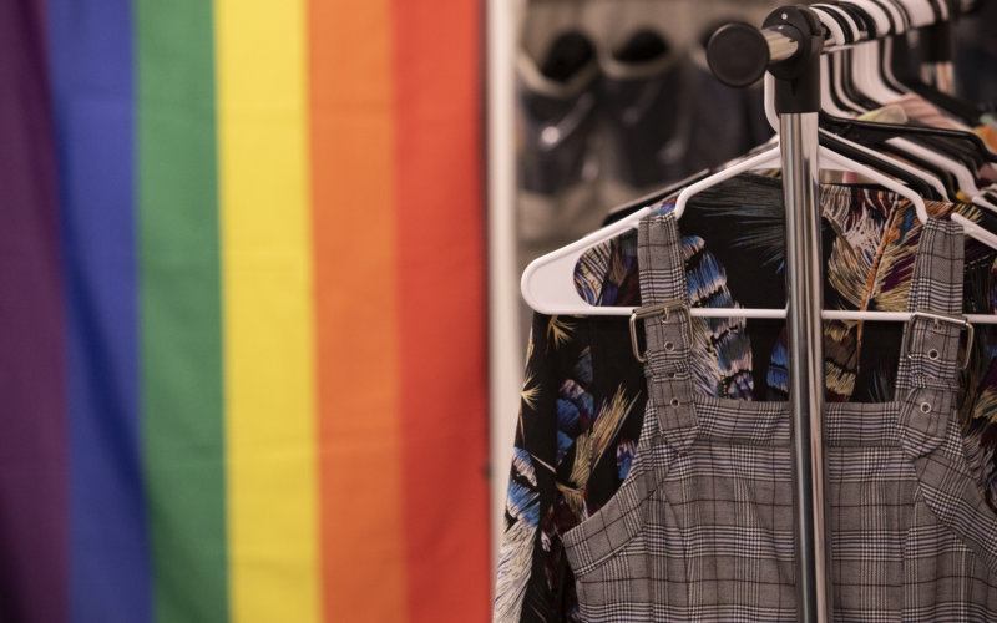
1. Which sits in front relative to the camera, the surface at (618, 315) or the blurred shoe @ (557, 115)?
The surface at (618, 315).
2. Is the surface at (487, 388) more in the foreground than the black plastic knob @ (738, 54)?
Nope.
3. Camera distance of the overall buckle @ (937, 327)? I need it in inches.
44.5 in.
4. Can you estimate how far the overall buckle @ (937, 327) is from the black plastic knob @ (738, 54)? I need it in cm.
32.7 cm.
